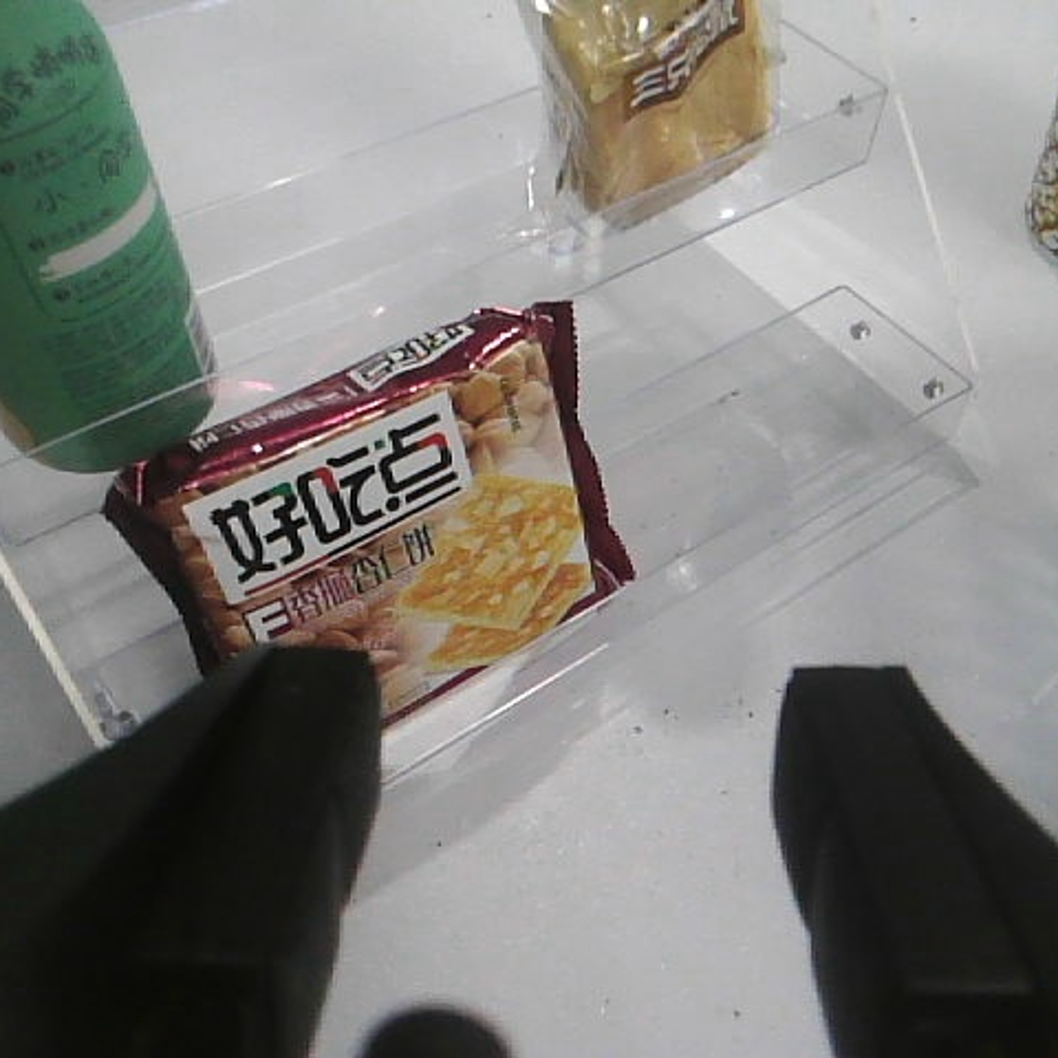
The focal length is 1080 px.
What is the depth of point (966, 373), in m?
0.50
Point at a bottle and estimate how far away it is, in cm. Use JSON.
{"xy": [29, 221], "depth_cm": 25.9}
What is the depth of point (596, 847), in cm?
35.6
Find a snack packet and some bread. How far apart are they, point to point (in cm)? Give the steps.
Snack packet: at (382, 543), depth ≈ 32.4 cm
Bread: at (657, 89), depth ≈ 35.1 cm
Gap across the image ≈ 16.8 cm
Depth gap = 35.1 - 32.4 = 2.7 cm
Straight-line distance = sqrt(gap across the image^2 + depth gap^2) = sqrt(16.8^2 + 2.7^2) = 17.0 cm
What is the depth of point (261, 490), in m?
0.30
